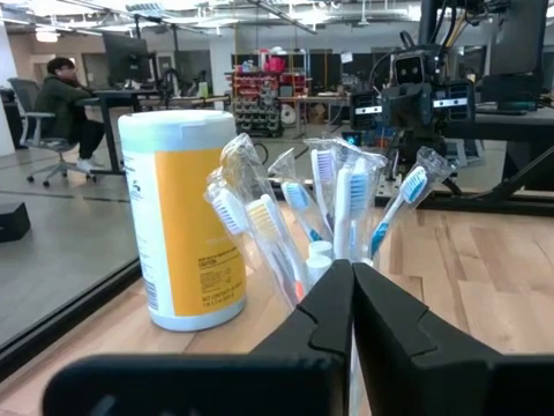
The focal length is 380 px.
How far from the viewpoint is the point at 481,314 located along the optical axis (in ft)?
1.055

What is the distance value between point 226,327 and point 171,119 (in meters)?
0.184

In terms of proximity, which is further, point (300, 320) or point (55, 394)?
point (300, 320)

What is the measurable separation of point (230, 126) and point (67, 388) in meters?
0.317

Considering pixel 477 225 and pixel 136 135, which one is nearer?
pixel 136 135

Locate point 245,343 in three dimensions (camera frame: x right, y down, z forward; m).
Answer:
(-0.026, 0.114, 0.318)

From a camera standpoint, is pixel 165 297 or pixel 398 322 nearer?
pixel 398 322

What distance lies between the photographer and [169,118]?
313mm

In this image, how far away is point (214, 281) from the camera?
33.6cm

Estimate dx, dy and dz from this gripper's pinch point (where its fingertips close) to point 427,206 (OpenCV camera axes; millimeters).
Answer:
(212, -23, 450)

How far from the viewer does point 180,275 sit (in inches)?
13.04

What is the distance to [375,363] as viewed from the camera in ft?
0.249

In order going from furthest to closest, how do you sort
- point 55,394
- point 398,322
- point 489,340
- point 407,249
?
1. point 407,249
2. point 489,340
3. point 398,322
4. point 55,394

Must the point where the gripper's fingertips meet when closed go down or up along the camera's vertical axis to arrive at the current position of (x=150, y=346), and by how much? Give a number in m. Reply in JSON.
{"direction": "down", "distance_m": 0.096}

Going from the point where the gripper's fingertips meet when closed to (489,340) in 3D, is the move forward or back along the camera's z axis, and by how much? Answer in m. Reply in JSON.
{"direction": "forward", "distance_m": 0.185}

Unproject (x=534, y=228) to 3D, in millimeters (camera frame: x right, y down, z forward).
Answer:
(344, 27, 462)

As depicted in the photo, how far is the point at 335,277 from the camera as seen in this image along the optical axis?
0.091 metres

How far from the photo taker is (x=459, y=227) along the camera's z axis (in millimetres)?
480

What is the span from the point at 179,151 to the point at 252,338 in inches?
6.57

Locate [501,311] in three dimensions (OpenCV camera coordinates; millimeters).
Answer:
(208, 96, 324)

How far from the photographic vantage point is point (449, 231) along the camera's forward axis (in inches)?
18.45

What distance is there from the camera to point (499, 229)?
466 mm

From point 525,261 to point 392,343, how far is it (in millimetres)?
422

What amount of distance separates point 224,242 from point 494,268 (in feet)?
0.955

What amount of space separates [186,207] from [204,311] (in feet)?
0.305

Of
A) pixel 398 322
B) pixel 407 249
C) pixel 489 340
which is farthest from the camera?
pixel 407 249

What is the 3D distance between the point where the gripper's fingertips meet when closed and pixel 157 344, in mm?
267
